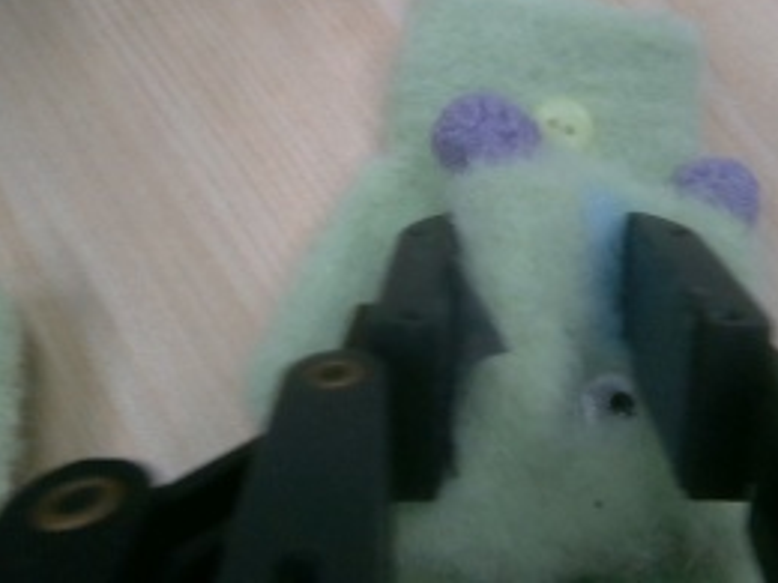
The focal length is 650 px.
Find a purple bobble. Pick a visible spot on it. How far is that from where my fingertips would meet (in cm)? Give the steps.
Where the fingertips would meet: at (531, 262), depth ≈ 11.2 cm
Purple bobble: at (483, 130), depth ≈ 8.6 cm
Forward = object depth - fingertip depth = 8.6 - 11.2 = -2.6 cm
Right of the fingertips ≈ -0.8 cm
Down from the fingertips ≈ -1.9 cm
Straight-line distance = sqrt(forward^2 + right^2 + down^2) = sqrt((-2.6)^2 + (-0.8)^2 + (-1.9)^2) = 3.3 cm
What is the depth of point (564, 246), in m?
0.08
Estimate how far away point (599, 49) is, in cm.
10.2
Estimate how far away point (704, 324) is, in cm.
6.8
